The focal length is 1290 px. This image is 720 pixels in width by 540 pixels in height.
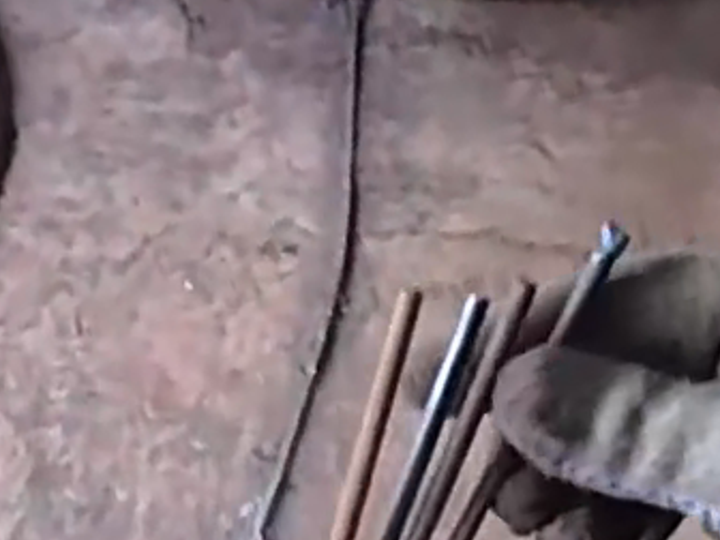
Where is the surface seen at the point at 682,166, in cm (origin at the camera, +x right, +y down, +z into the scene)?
(34.5, -11.1, 136.8)

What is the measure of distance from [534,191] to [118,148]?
0.449 meters

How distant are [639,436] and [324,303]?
107.4 cm

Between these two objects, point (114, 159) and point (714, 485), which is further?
point (114, 159)

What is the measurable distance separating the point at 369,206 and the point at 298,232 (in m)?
0.079

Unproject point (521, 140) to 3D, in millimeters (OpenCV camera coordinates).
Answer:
(177, -142, 1403)

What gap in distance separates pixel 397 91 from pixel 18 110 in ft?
1.377

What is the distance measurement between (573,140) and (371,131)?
0.220 meters

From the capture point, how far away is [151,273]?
1.351 m

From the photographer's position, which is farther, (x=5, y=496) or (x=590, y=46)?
(x=590, y=46)

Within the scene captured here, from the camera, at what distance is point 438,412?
0.944 feet

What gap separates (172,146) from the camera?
141.2 centimetres

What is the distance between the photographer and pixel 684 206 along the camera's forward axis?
1349 mm

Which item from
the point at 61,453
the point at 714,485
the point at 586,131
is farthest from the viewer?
the point at 586,131

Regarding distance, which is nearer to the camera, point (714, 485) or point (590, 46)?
point (714, 485)

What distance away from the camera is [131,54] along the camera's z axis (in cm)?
145.5

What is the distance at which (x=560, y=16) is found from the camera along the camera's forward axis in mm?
1443

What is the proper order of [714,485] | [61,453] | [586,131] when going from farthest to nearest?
1. [586,131]
2. [61,453]
3. [714,485]

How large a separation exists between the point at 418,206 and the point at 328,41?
23.4 centimetres

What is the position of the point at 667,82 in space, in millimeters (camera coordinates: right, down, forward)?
(340, -208, 1413)

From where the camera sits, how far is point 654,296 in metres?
0.286

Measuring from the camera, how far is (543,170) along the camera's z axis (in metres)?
1.355

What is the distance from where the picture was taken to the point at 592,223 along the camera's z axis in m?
1.326
